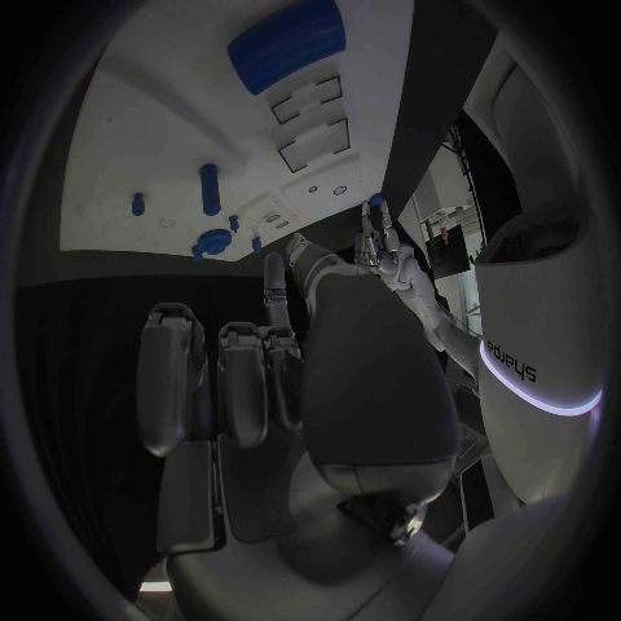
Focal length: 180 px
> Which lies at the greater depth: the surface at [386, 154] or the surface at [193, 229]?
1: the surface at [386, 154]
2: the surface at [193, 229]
2: the surface at [193, 229]
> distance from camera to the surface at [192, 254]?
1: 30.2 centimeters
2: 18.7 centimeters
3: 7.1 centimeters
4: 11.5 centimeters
1: 30.2 centimeters
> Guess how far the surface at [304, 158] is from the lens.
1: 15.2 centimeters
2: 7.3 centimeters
1: 15.2 centimeters
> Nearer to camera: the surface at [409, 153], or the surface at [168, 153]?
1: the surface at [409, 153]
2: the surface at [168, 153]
2: the surface at [168, 153]
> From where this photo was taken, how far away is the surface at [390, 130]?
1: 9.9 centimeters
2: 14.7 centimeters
2: 14.7 centimeters
